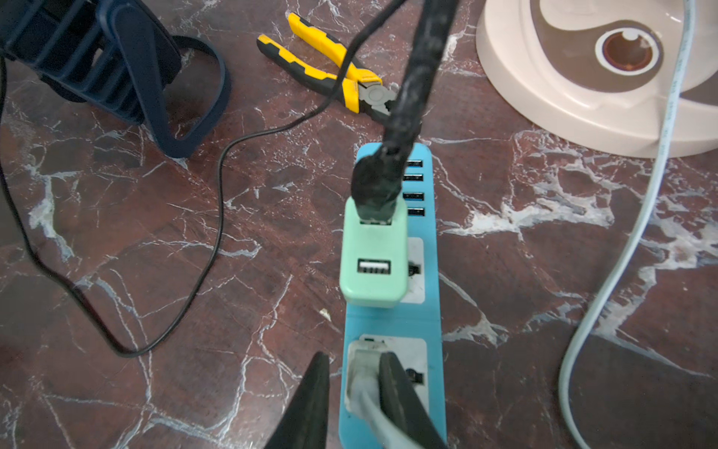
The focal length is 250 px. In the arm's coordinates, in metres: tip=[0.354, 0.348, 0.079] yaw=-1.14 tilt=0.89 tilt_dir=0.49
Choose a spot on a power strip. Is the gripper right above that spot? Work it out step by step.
Power strip: at (391, 322)
Spot straight below the gripper: (354, 364)
Error right in the picture ≈ 0.016 m
Error up in the picture ≈ 0.017 m
Picture right, in the arm's axes = (cos(yaw), sin(yaw)) = (cos(-1.14), sin(-1.14)) = (0.418, -0.909)
Picture up, in the arm's axes = (-sin(yaw), cos(yaw)) = (0.909, 0.418)
Move = error right × picture right + error up × picture up = 0.016 × (0.418, -0.909) + 0.017 × (0.909, 0.418) = (0.022, -0.007) m
New position = tip + move = (0.354, 0.348) + (0.022, -0.007) = (0.376, 0.341) m
Distance to move = √(0.022² + (-0.007)²) = 0.023 m
Lined up (within 0.02 m)? 0.023 ≥ 0.02, so no
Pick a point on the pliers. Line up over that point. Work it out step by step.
Pliers: at (351, 93)
Spot straight below the gripper: (354, 364)
Error right in the picture ≈ -0.006 m
Error up in the picture ≈ 0.179 m
Picture right, in the arm's axes = (cos(yaw), sin(yaw)) = (cos(-1.14), sin(-1.14)) = (0.418, -0.909)
Picture up, in the arm's axes = (-sin(yaw), cos(yaw)) = (0.909, 0.418)
Move = error right × picture right + error up × picture up = -0.006 × (0.418, -0.909) + 0.179 × (0.909, 0.418) = (0.160, 0.080) m
New position = tip + move = (0.354, 0.348) + (0.160, 0.080) = (0.514, 0.428) m
Distance to move = √(0.160² + 0.080²) = 0.179 m
Lined up already (within 0.02 m)? 0.179 ≥ 0.02, so no
